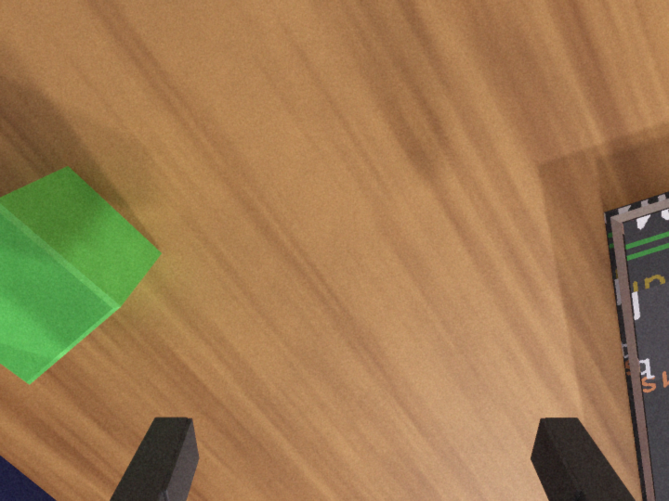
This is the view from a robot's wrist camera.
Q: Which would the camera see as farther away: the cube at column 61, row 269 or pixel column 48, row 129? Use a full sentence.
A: Looking at the cube at column 61, row 269 and pixel column 48, row 129, the one further back is pixel column 48, row 129.
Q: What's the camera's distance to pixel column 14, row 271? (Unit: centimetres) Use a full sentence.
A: Seen from the camera, pixel column 14, row 271 lies at a depth of 12.2 centimetres.
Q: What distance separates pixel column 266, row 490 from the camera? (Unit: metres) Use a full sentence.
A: Pixel column 266, row 490 sits 0.206 metres from the camera.
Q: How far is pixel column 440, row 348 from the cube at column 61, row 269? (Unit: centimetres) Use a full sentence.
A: The direct distance between pixel column 440, row 348 and the cube at column 61, row 269 works out to 12.8 centimetres.
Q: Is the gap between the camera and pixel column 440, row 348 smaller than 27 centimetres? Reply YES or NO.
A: YES
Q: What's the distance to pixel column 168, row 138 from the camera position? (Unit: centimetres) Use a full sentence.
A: In this image, the depth of pixel column 168, row 138 is roughly 14.8 centimetres.
